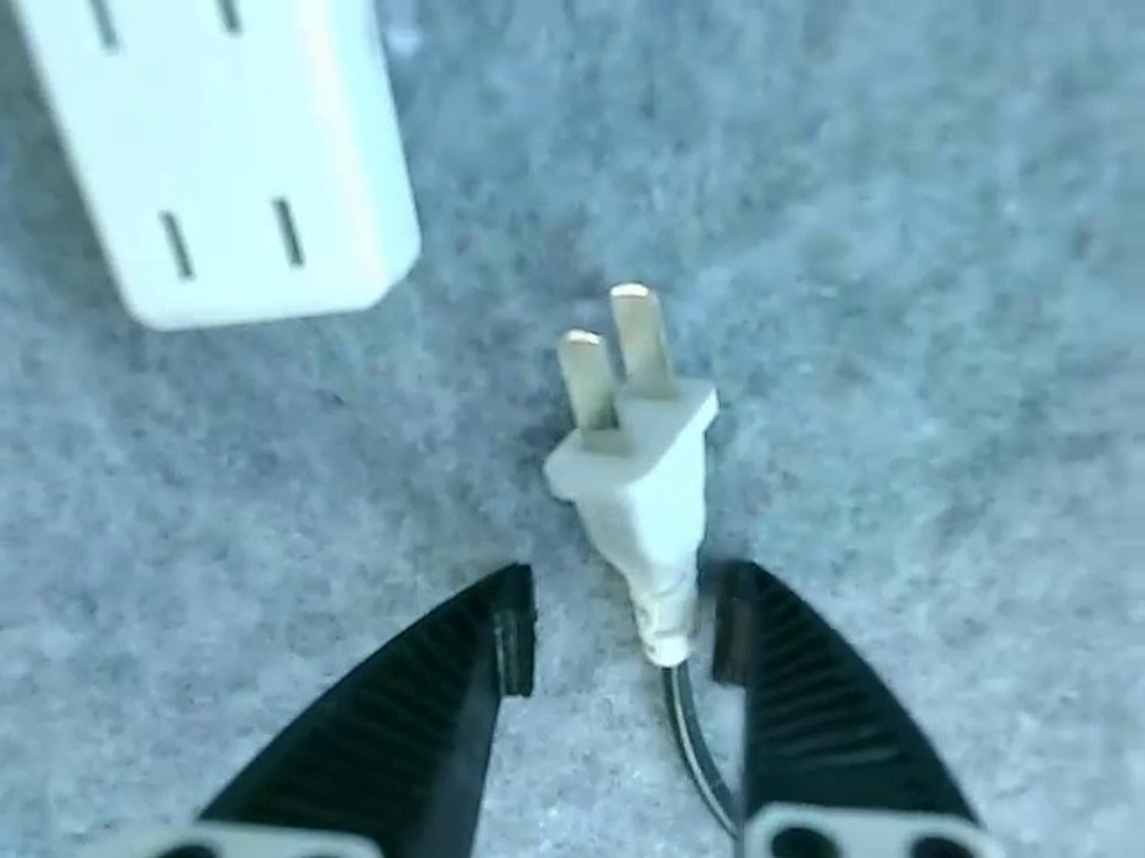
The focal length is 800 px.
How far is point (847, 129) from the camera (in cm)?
9.5
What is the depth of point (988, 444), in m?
0.114
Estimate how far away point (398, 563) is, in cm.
12.1
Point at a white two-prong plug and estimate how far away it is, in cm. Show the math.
Position in the image: (630, 463)
Edges: (544, 464), (703, 480)
Span in the image = √((703 - 544)² + (480 - 464)²) = 160 px
Real span ≈ 2.2 cm
Depth = focal length × real span / span in the image = 800 × 2.2 / 160 = 11.0 cm
